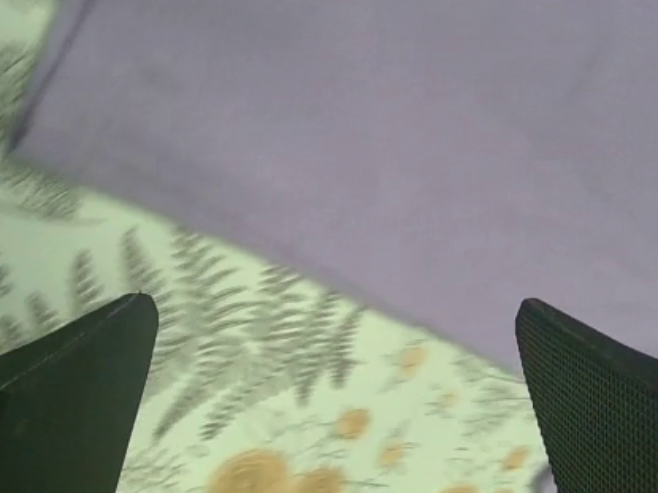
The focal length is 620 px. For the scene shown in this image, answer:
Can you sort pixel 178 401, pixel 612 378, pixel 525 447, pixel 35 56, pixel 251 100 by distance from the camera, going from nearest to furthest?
pixel 612 378, pixel 35 56, pixel 251 100, pixel 178 401, pixel 525 447

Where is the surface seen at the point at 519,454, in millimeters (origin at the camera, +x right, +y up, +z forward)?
(118, -128, 383)

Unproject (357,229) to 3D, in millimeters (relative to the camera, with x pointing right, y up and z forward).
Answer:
(12, 7, 263)

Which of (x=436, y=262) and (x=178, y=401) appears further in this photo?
(x=436, y=262)

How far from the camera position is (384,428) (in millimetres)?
317

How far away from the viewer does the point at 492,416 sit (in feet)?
1.170

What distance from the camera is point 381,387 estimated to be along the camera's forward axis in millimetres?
304

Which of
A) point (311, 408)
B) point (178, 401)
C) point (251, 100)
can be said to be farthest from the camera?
point (311, 408)

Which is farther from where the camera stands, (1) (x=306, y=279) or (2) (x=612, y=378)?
(1) (x=306, y=279)

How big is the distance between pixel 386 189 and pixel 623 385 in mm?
176

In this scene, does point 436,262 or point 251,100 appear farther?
point 436,262

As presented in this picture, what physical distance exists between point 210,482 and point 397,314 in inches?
4.43

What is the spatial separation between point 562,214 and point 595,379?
232mm

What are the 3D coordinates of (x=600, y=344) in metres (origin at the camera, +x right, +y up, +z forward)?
(0.048, -0.017, 0.110)

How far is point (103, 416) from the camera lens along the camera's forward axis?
0.398 feet

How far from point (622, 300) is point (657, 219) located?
0.173 feet

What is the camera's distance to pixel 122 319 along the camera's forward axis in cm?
13.2

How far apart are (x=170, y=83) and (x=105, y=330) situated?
10.9 cm

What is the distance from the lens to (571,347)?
0.115m

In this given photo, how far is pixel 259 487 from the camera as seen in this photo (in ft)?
0.956

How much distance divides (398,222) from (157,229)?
104 mm

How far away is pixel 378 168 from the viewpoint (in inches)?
10.09

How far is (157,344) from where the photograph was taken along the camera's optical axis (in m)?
0.239
